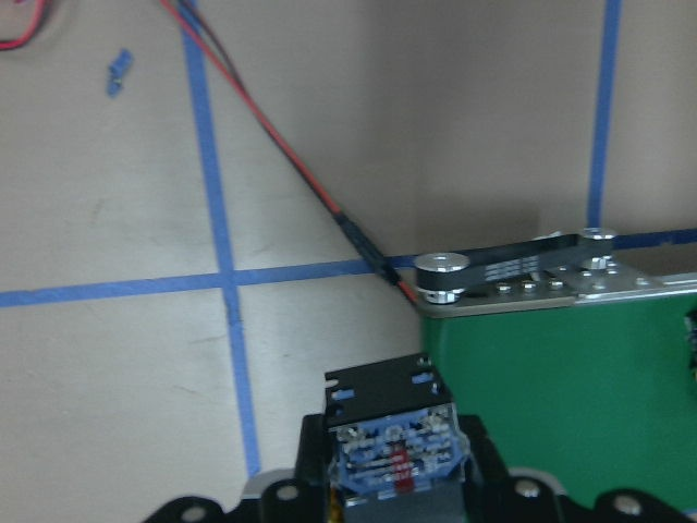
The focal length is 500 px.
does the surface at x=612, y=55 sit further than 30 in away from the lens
No.
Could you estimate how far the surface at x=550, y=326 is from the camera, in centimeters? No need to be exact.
Approximately 27 cm.
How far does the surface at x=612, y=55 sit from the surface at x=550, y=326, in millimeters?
Approximately 169 mm.
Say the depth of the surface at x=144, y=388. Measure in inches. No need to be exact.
Approximately 13 in.
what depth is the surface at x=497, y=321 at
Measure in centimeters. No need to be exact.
Approximately 27 cm.
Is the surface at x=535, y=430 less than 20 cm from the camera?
No.
